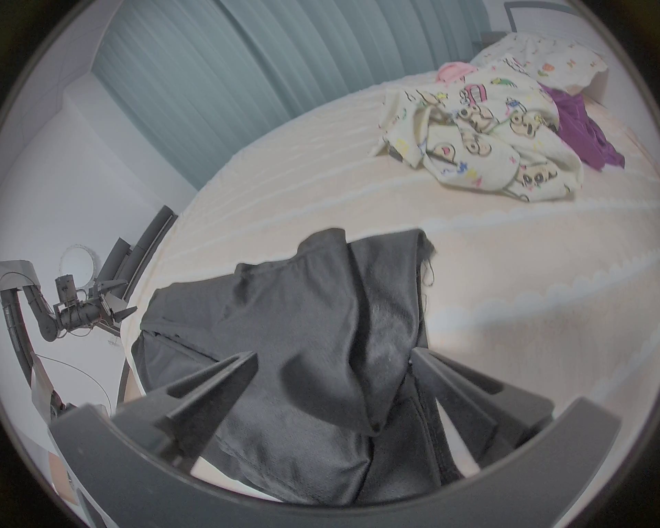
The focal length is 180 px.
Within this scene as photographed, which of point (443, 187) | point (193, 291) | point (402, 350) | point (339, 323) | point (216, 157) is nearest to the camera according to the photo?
point (402, 350)

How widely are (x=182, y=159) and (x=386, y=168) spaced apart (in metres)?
2.562

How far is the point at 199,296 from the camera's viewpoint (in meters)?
0.238

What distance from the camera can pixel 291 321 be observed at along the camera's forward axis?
139mm

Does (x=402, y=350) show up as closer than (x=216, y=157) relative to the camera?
Yes

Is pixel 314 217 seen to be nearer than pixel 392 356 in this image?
No

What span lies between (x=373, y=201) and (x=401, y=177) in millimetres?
48

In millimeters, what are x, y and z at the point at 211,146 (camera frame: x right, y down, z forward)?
(-1255, -1245, 1451)

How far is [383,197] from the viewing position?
183 mm

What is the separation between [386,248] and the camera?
12.9cm

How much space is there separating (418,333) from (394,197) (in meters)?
0.137

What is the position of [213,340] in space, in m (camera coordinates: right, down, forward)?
(-0.131, 0.086, 0.169)

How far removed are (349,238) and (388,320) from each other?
9.1cm

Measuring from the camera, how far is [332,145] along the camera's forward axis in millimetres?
332

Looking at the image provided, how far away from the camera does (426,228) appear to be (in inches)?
5.58

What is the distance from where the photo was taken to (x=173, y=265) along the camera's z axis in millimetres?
416

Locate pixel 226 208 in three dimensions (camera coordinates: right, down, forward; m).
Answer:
(-0.272, -0.146, 0.418)

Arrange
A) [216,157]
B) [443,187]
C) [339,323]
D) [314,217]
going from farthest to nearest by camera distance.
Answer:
[216,157], [314,217], [443,187], [339,323]

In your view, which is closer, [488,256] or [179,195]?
[488,256]

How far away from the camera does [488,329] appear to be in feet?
0.281

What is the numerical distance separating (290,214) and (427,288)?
202mm

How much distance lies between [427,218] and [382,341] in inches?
4.41

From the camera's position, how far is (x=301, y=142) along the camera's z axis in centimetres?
45.3
